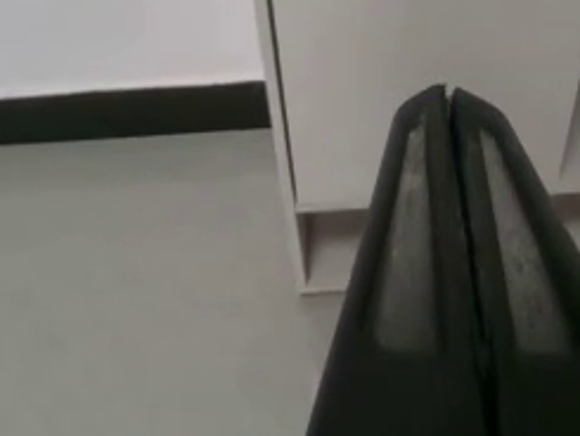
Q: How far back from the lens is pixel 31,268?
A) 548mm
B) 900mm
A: B
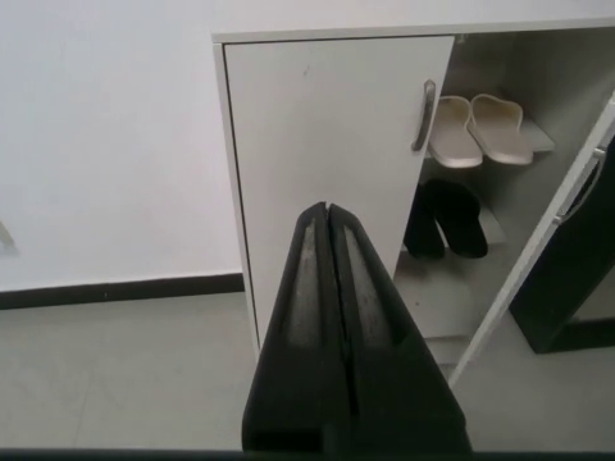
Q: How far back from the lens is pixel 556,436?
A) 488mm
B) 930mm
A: B
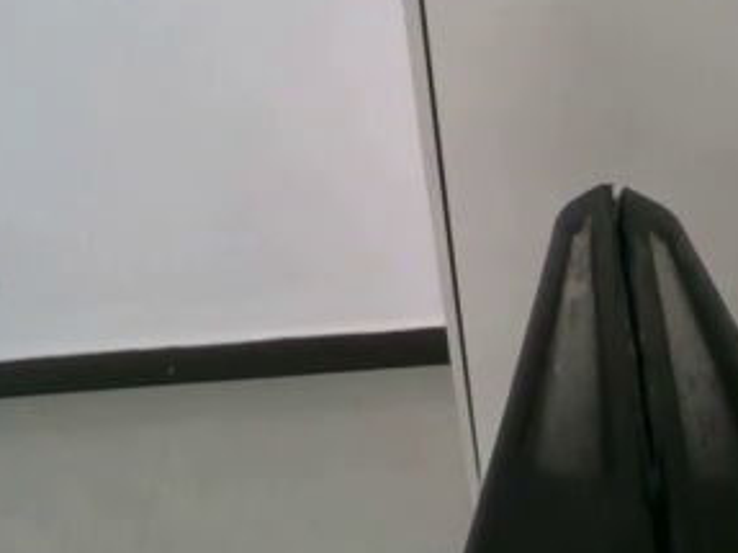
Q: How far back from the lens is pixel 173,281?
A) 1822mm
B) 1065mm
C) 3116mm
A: B
